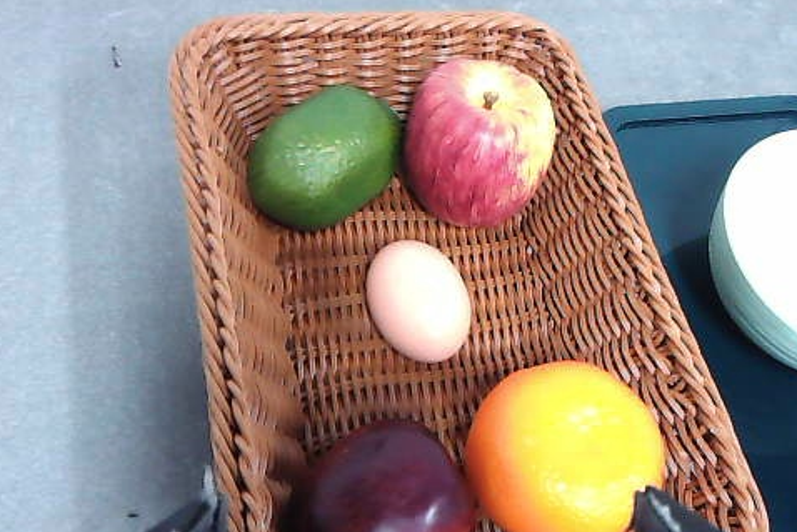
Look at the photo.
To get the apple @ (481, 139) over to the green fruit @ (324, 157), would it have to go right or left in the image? left
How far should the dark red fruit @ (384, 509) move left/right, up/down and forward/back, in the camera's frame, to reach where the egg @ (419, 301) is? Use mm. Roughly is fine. 11mm to the right, 75mm up and 64mm forward
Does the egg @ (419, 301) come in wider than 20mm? yep
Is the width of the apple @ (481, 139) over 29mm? yep
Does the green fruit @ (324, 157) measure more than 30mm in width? yep
